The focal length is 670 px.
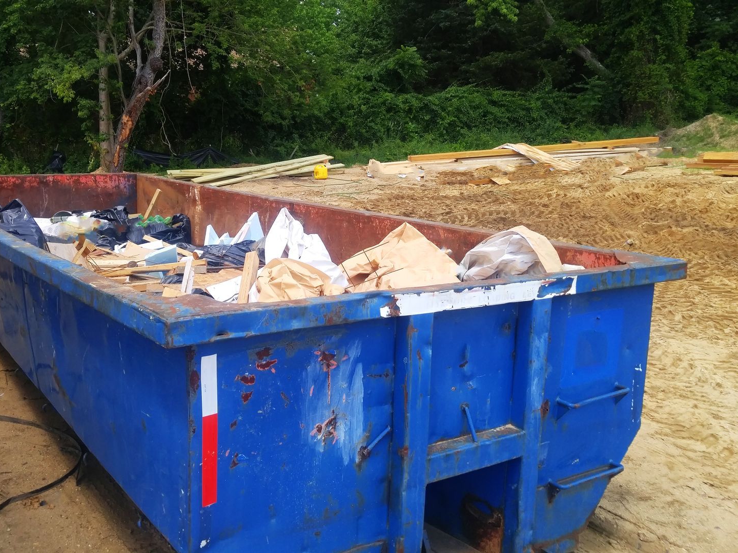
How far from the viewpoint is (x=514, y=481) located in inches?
96.7

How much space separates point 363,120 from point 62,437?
21.4 metres

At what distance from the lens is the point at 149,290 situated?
141 inches

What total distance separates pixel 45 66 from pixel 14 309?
45.0ft

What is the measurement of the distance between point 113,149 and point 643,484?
15936 millimetres

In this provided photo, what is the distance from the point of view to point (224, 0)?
54.0 ft

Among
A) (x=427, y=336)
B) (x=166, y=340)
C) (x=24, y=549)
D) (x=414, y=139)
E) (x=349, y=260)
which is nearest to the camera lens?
(x=166, y=340)

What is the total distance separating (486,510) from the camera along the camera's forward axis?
2.56m

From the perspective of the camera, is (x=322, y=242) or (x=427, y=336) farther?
(x=322, y=242)

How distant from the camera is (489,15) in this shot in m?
26.0

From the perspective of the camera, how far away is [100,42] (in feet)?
52.9

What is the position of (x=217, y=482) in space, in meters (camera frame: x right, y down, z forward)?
(-0.43, 0.58, 1.87)

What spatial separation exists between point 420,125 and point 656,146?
8.41 m

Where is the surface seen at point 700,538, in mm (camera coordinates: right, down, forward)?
(1507, 1198, 3176)

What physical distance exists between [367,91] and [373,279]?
2281 cm

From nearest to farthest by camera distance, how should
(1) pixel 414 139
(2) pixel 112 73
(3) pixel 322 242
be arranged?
(3) pixel 322 242
(2) pixel 112 73
(1) pixel 414 139

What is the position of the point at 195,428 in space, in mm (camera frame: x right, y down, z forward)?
(-470, 413, 1798)

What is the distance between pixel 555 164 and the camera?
577 inches

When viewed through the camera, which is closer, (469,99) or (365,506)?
(365,506)

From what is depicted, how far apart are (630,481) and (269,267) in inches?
87.2

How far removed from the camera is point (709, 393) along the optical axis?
4826 millimetres

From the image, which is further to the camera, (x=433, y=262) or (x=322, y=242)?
(x=322, y=242)

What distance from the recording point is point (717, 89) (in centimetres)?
2299
